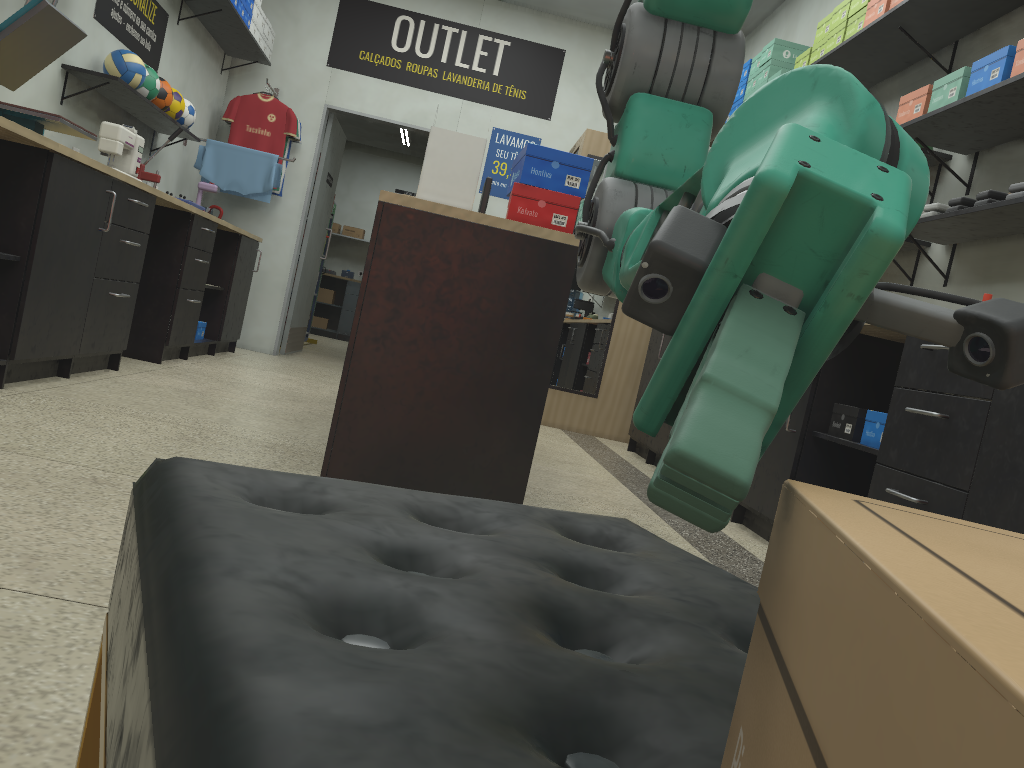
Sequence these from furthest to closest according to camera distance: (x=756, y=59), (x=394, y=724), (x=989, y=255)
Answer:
(x=756, y=59) > (x=989, y=255) > (x=394, y=724)

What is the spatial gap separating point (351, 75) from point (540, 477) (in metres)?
4.816

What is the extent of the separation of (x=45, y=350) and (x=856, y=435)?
302.6cm

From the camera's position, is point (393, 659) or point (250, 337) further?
point (250, 337)

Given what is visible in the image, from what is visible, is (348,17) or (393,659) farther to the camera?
(348,17)

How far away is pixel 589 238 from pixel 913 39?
3.742 metres

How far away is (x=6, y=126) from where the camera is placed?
2865 millimetres

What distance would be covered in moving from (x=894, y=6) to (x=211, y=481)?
3.968 meters

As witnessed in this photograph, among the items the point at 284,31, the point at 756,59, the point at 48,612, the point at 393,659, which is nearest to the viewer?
the point at 393,659

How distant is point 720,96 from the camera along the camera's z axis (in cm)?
79.2

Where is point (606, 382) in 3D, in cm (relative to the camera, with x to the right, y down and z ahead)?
(68.9, -1.1, 671.4)

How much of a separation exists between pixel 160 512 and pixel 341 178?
13701mm

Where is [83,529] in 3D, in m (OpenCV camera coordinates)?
(-0.883, 0.300, 1.897)

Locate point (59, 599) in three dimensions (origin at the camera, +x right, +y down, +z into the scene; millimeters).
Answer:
(-739, 352, 1503)

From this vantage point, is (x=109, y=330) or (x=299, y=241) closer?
(x=109, y=330)

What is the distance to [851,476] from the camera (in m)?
3.449

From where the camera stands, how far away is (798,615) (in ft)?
0.658

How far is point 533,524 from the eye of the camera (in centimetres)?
71.9

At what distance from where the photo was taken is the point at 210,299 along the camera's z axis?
251.99 inches

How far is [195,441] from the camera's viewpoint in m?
3.127

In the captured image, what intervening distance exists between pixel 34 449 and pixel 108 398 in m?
1.164

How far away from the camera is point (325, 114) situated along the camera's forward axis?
758.1 cm

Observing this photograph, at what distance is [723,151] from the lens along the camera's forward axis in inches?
16.95
